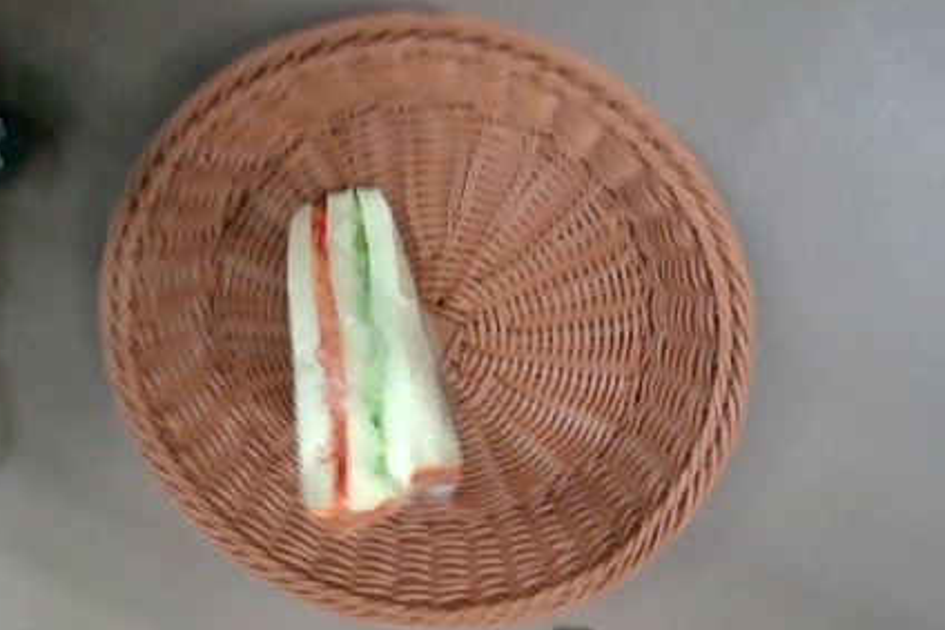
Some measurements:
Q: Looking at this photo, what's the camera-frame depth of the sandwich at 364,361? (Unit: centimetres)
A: about 35.4 centimetres
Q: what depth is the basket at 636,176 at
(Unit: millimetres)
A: about 366 millimetres
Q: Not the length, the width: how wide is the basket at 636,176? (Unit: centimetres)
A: about 29.2 centimetres
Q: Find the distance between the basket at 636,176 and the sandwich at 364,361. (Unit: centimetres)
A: about 13.9 centimetres
